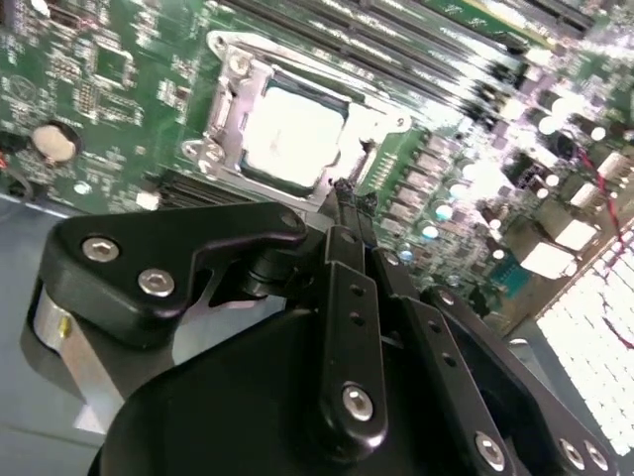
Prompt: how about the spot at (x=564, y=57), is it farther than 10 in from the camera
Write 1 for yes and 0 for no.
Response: 0

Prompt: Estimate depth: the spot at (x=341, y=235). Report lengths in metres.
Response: 0.121 m

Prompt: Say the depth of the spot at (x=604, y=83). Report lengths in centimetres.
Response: 18.6 cm

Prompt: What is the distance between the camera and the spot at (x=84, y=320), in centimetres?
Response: 7.0 cm

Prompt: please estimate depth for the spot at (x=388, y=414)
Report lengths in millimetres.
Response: 72 mm

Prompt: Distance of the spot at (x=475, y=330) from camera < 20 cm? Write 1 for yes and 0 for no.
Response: 1

